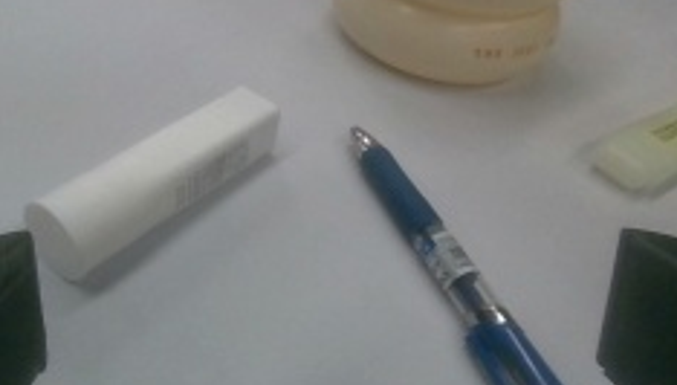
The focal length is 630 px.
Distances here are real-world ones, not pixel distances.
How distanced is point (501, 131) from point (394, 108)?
0.04 metres

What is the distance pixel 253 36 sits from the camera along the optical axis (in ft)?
0.94

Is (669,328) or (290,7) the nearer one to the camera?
(669,328)

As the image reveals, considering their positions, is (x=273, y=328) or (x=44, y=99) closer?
(x=273, y=328)

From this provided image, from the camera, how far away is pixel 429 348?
0.583 feet

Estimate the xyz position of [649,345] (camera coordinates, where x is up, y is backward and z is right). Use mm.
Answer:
(-21, -90, 42)

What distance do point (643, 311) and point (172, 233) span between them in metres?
0.14

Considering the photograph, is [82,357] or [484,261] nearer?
[82,357]

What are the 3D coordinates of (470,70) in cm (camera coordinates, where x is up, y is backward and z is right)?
(5.0, -26.9, 5.3)

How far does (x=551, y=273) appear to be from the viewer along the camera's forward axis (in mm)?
209

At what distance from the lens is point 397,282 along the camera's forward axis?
194 mm

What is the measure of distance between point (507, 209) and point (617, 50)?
0.511 feet

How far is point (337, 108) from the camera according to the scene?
0.838 ft

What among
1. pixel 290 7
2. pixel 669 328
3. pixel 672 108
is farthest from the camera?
pixel 290 7

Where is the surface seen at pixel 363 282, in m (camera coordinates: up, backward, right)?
(-0.027, -0.191, 0.007)

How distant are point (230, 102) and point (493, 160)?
0.10 metres

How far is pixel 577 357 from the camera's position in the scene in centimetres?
18.6

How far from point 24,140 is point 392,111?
0.464 ft

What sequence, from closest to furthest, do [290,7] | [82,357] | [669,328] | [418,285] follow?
[669,328] → [82,357] → [418,285] → [290,7]

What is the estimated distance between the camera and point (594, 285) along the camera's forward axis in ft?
0.69

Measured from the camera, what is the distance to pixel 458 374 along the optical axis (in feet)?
0.57

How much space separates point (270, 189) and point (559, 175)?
11.2 centimetres

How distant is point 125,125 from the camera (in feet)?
0.73
